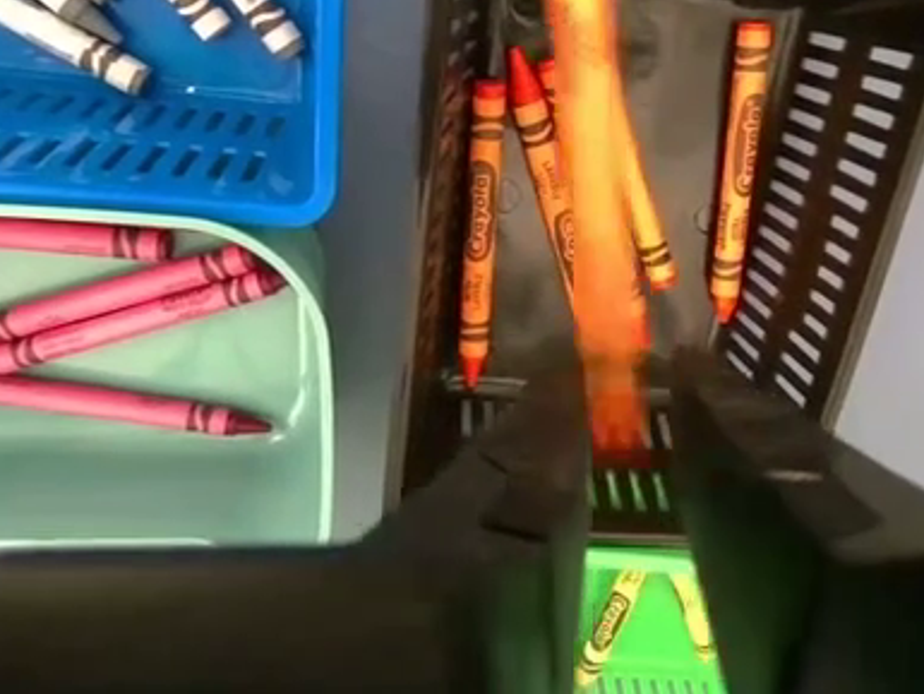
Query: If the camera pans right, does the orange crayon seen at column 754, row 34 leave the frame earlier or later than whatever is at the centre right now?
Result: Later
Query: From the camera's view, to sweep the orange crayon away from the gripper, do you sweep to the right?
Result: Yes
